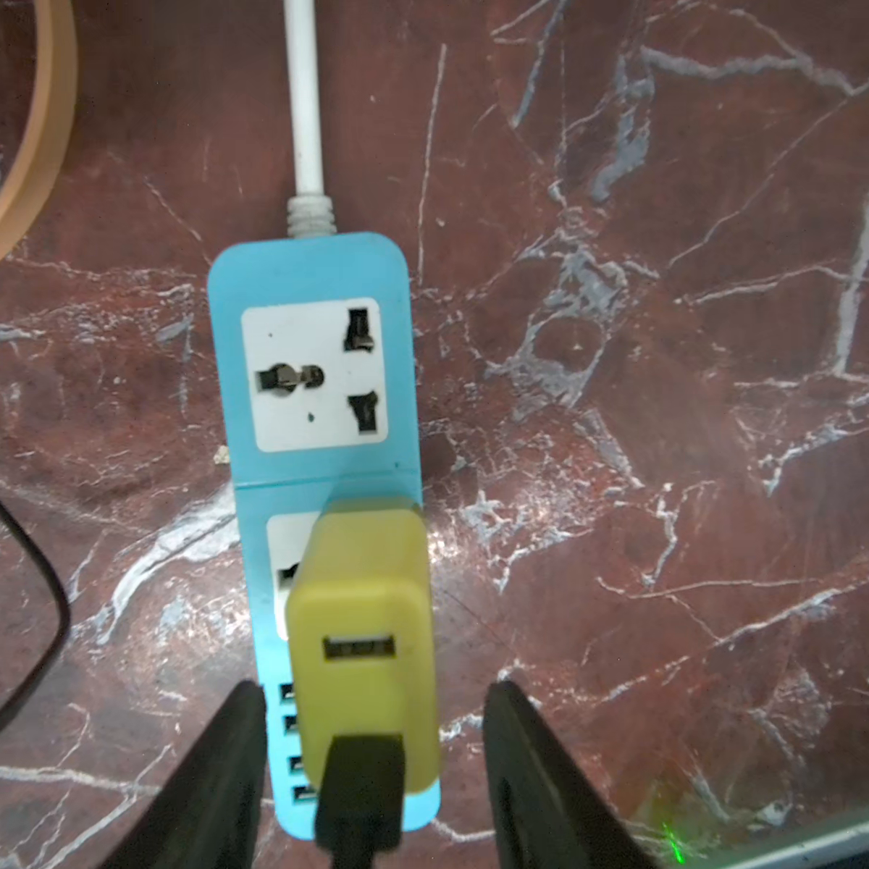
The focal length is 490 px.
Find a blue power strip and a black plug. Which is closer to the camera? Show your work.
Blue power strip: pixel (315, 271), depth ≈ 11.9 cm
Black plug: pixel (360, 791), depth ≈ 7.8 cm
Comparison: 7.8 < 11.9
Closer: black plug
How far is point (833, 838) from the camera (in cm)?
18.3
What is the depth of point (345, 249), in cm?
11.8
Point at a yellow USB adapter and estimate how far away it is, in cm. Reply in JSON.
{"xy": [363, 594], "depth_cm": 8.5}
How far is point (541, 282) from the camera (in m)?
0.15
